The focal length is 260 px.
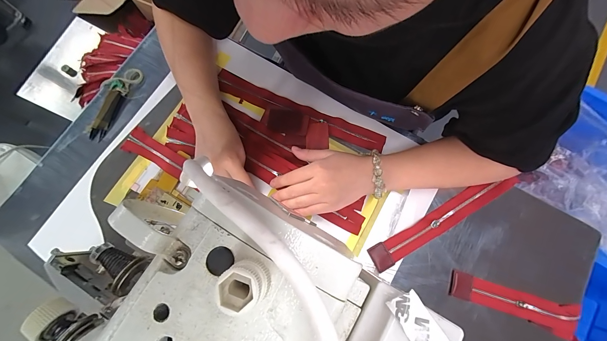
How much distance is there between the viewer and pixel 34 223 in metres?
0.385

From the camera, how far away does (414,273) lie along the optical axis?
1.186 ft

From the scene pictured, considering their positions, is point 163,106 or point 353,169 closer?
point 353,169

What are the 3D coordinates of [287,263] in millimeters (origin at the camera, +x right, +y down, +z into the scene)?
(-7, 39, 108)

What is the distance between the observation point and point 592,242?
1.213ft

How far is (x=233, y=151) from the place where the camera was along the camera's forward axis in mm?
342

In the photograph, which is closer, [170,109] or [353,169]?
[353,169]

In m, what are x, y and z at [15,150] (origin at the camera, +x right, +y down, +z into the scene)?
(-0.606, -0.042, 0.550)

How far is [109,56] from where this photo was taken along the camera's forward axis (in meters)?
0.662

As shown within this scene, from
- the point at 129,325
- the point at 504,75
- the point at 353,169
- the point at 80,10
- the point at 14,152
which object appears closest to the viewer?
the point at 129,325

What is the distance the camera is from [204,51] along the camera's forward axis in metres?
0.399

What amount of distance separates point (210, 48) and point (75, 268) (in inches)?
13.37

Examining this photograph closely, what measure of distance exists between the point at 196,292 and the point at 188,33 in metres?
0.388

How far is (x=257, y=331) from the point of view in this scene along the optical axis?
11.3cm

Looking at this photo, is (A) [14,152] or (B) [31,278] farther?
(A) [14,152]

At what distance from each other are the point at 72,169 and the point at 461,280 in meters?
0.595

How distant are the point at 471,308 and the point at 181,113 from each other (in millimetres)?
504

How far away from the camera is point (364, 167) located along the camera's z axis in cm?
34.4

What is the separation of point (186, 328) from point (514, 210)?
1.479ft

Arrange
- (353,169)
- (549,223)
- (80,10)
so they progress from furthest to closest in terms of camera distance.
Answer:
1. (80,10)
2. (549,223)
3. (353,169)

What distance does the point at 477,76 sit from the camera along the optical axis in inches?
8.15

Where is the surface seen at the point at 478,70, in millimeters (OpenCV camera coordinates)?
(137, -78, 204)

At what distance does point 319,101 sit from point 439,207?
0.242 m
